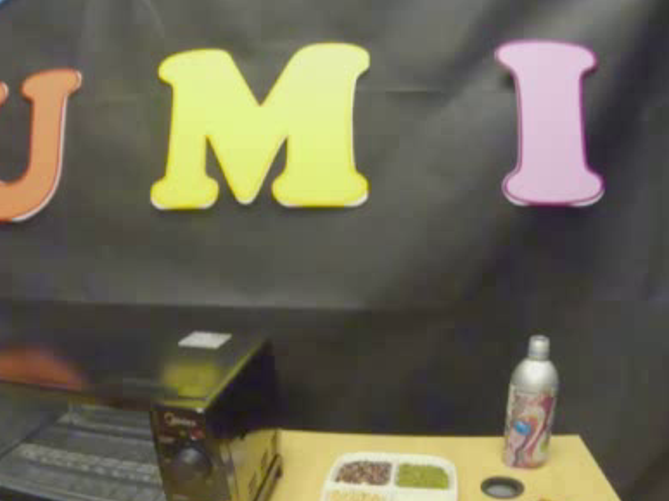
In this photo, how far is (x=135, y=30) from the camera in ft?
2.954

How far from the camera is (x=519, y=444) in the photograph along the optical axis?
2.170 ft

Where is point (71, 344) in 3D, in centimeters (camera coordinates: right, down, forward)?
(-33.1, 12.6, 63.6)

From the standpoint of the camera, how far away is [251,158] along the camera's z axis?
89.9cm

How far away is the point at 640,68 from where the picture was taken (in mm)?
805

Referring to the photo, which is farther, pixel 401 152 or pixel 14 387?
pixel 401 152

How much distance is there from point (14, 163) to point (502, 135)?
34.18 inches

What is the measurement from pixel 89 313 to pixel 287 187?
44.1 centimetres

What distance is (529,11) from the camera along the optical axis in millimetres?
831

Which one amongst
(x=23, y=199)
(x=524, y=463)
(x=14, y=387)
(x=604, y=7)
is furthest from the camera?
(x=23, y=199)

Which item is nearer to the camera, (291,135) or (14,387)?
(14,387)

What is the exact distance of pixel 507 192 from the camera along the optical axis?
0.849 metres

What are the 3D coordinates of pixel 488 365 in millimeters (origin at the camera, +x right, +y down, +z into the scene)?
(250, 211, 869)

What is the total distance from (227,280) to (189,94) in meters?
0.368

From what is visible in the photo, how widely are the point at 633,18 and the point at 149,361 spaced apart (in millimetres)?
961

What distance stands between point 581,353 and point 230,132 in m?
0.717

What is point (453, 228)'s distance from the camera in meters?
0.864

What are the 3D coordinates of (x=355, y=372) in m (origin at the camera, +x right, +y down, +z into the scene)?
(0.033, 0.225, 0.892)

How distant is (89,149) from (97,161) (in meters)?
0.033

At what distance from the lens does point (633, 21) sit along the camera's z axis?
79.4 cm

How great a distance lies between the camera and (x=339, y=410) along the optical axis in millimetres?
896

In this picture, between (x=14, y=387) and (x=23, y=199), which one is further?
(x=23, y=199)

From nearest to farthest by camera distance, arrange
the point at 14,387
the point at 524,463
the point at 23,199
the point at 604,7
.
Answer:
1. the point at 14,387
2. the point at 524,463
3. the point at 604,7
4. the point at 23,199
